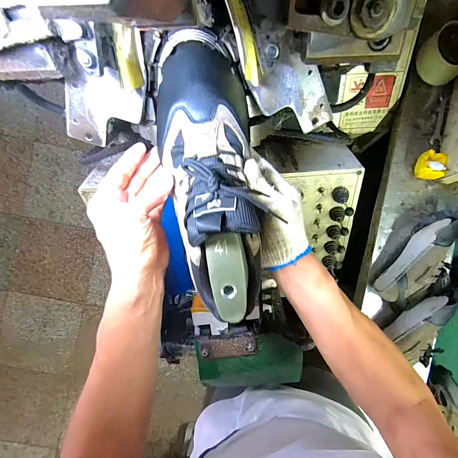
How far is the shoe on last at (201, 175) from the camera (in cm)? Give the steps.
Edge pixels: (190, 30), (227, 323)
Real span ≈ 31.4 cm
Span in pixels = √((227 - 190)² + (323 - 30)²) = 295 px
Focal length ≈ 270 px
Distance from the camera = focal length × real span / span in pixels = 270 × 31.4 / 295 = 28.7 cm
